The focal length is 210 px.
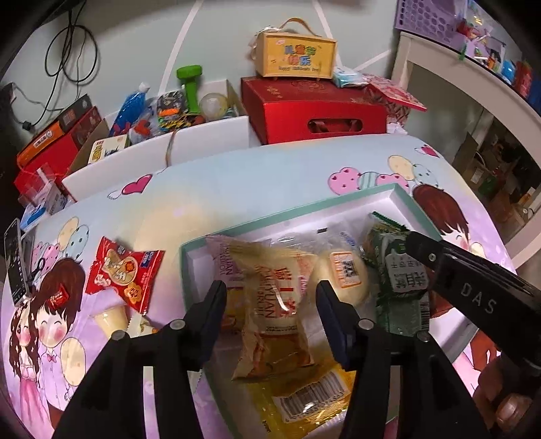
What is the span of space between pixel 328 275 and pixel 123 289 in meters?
0.193

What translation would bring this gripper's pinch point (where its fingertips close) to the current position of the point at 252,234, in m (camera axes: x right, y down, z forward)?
(-0.018, -0.032, 0.084)

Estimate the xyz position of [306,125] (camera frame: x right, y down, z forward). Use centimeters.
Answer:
(7.6, -22.2, 38.3)

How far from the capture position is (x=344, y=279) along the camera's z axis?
0.504 ft

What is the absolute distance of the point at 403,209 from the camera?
0.248 metres

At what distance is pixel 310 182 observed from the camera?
0.918 ft

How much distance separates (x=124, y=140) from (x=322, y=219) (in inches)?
18.07

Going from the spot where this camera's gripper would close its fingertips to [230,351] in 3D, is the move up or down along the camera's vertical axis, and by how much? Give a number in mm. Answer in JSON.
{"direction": "down", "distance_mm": 69}

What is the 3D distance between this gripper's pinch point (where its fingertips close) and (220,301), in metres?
0.039

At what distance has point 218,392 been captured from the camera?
0.136 metres

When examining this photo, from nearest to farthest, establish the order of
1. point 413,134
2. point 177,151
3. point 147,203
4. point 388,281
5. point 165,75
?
point 388,281, point 147,203, point 177,151, point 165,75, point 413,134

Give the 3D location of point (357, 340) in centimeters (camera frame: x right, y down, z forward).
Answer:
(3.5, 4.3, 6.9)

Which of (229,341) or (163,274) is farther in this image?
(163,274)

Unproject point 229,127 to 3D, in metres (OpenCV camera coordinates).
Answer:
(-0.068, -0.180, 0.319)

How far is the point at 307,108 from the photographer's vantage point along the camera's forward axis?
364mm

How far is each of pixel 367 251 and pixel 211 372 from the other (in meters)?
0.193

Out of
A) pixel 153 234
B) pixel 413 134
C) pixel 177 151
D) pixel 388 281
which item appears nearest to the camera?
pixel 388 281

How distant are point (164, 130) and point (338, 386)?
52.9cm

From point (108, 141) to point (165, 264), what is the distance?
390 millimetres

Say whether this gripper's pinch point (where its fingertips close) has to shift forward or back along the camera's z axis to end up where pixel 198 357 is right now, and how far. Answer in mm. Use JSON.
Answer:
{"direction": "back", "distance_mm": 66}

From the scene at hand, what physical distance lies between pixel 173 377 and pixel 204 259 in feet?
0.530

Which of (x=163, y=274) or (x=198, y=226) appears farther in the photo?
(x=198, y=226)

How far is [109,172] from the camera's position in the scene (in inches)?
11.39

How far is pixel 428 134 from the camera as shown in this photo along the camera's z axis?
2.714ft

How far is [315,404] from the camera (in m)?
0.099

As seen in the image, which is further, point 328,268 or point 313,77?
point 313,77

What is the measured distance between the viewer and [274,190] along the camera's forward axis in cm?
27.0
